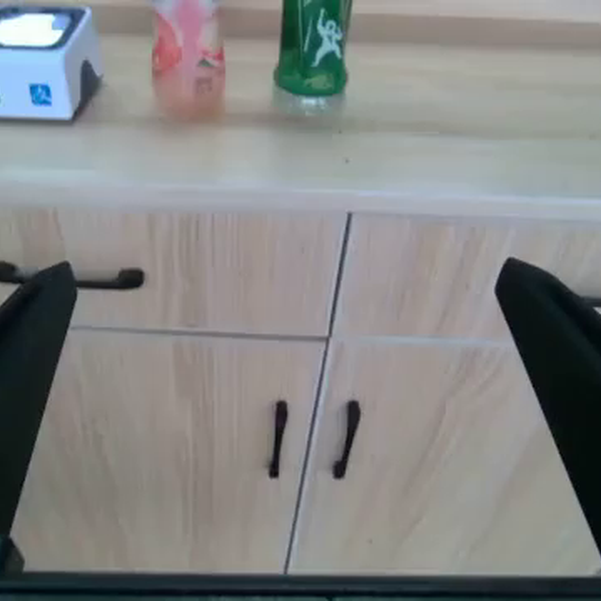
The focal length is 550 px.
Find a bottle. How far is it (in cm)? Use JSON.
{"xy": [309, 74], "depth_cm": 49.3}
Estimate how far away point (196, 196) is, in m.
0.41
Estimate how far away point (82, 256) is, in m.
0.46
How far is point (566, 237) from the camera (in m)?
0.46
